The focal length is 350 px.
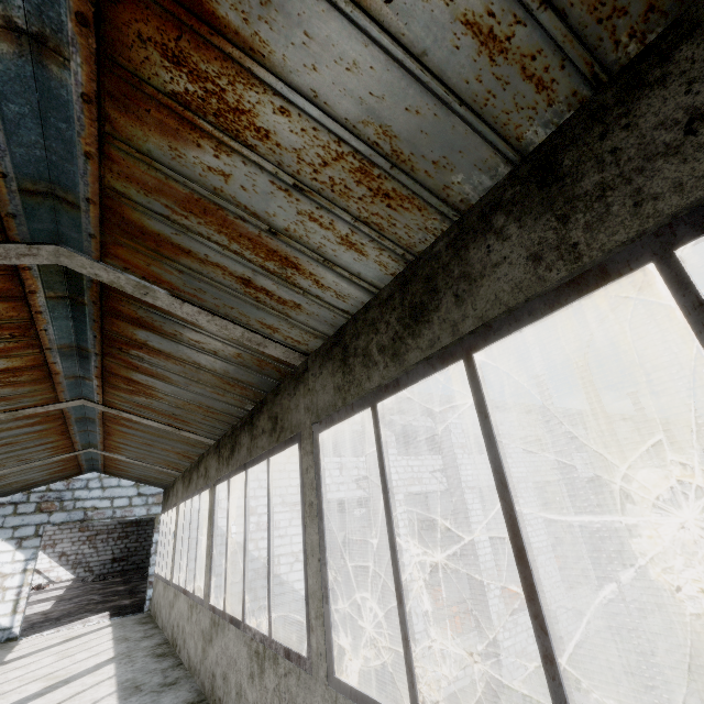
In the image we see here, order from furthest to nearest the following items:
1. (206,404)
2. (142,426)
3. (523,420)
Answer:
(523,420) > (142,426) > (206,404)

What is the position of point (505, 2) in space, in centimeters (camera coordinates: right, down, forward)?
(47, -107, 107)

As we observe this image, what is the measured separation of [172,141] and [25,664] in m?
8.84

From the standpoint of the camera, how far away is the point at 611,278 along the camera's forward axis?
109 centimetres

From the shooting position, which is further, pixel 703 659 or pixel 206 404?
pixel 703 659

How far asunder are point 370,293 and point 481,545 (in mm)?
16797

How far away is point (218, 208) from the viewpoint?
1854 mm

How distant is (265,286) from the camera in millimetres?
2301

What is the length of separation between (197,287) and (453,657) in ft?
52.5

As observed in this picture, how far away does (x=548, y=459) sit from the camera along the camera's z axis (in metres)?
20.7

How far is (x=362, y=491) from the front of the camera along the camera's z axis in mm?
13422

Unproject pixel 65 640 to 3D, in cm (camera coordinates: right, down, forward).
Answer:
(-580, 585, 713)

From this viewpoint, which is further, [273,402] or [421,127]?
[273,402]

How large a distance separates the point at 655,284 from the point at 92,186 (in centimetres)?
910

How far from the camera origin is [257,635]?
300cm

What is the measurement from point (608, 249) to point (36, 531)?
1201 centimetres

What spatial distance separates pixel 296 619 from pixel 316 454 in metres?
10.9

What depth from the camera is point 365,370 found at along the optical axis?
85.0 inches

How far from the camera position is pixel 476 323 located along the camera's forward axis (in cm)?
149

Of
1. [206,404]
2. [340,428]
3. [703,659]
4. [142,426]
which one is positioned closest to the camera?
[206,404]

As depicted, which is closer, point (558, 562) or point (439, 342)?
point (439, 342)

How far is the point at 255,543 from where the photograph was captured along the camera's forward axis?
10766 mm

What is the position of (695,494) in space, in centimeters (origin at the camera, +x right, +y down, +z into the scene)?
(2707, 1122, 2772)
